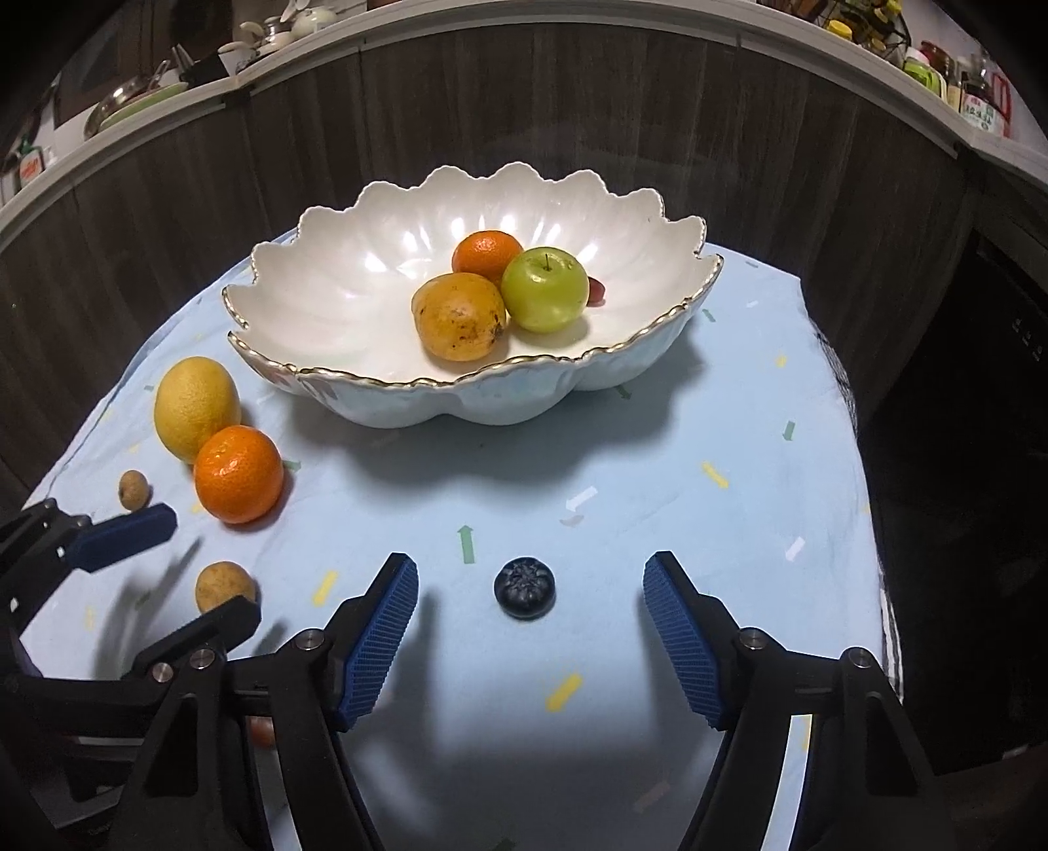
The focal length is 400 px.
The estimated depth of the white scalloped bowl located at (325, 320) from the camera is 229 millimeters.
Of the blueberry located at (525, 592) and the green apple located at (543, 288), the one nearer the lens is the blueberry.
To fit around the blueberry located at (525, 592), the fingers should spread 21 millimeters.
